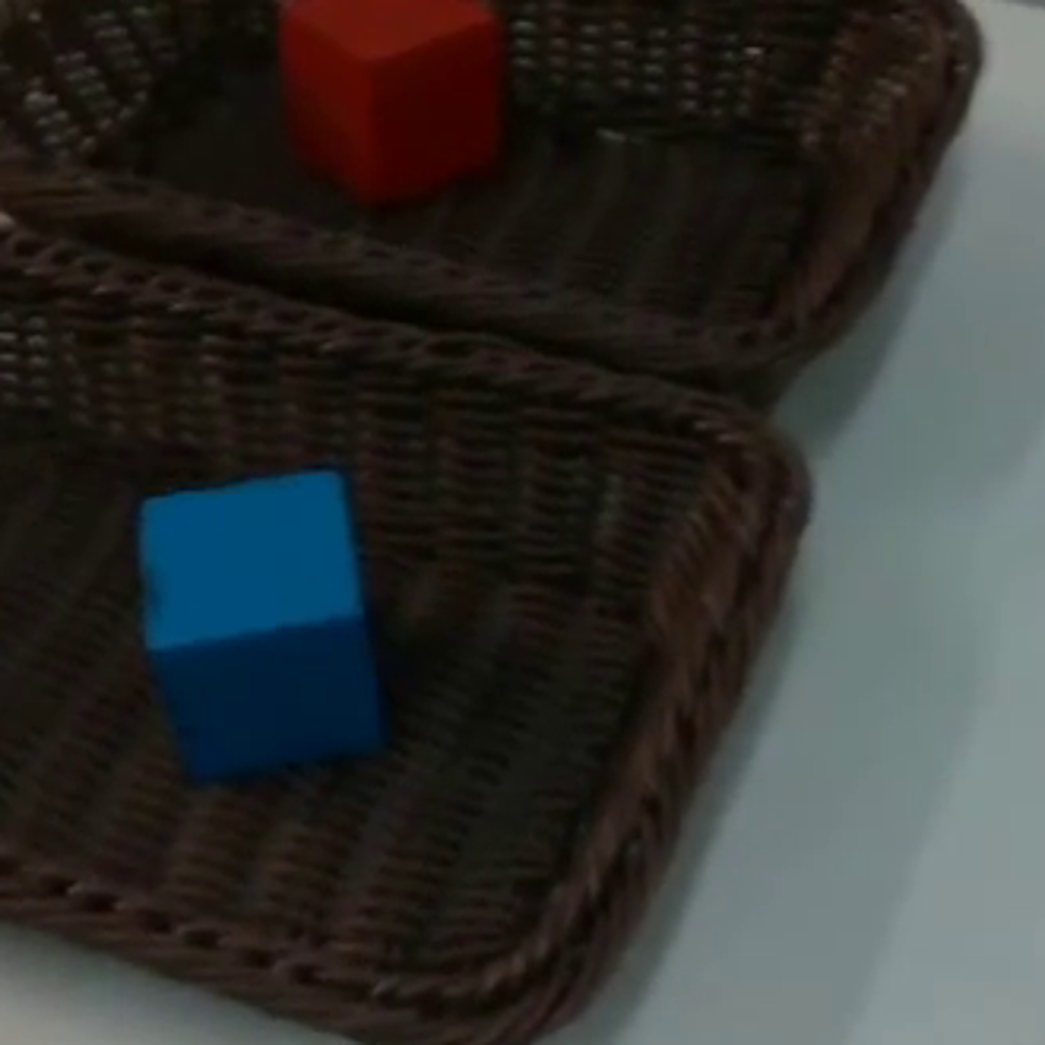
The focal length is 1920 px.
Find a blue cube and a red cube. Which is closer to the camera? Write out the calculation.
Blue cube: pixel (258, 625), depth ≈ 44.0 cm
Red cube: pixel (384, 80), depth ≈ 57.9 cm
Compare the depths: 44.0 < 57.9
Closer to the camera: blue cube
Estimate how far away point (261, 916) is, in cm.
44.4
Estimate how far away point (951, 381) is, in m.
0.580
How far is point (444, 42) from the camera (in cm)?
58.5
